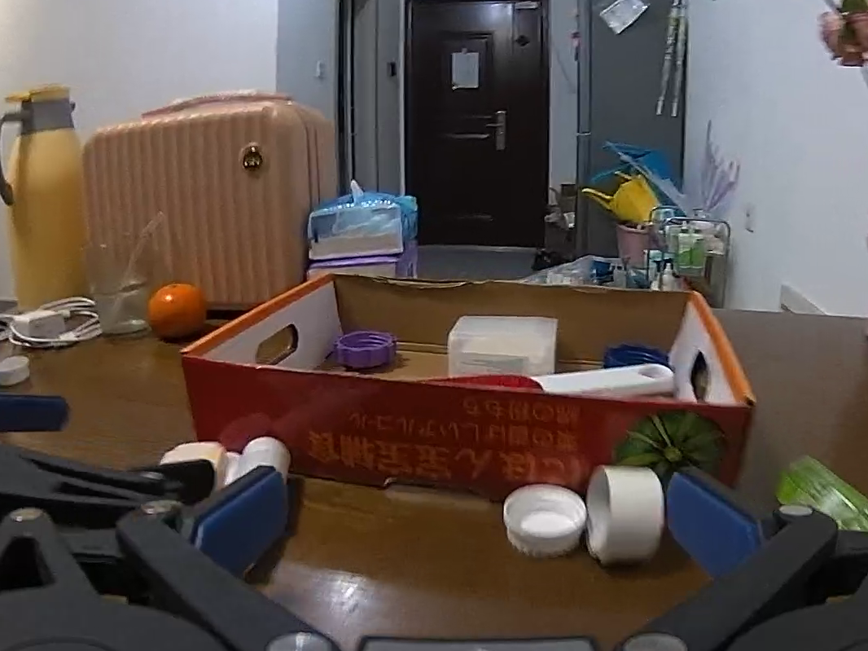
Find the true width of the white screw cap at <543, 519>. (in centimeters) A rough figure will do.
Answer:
The physical width of the white screw cap at <543, 519> comes out to 4 cm.
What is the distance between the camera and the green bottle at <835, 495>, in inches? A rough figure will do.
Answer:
The distance between the lens and the green bottle at <835, 495> is 10 in.
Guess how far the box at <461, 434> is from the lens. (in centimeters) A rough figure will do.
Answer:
The box at <461, 434> is at a depth of 32 cm.
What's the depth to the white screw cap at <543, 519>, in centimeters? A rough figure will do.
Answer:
The white screw cap at <543, 519> appears at a camera distance of 29 cm.
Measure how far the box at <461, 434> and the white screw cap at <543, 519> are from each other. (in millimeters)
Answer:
The Euclidean distance from the box at <461, 434> to the white screw cap at <543, 519> measures 63 mm.
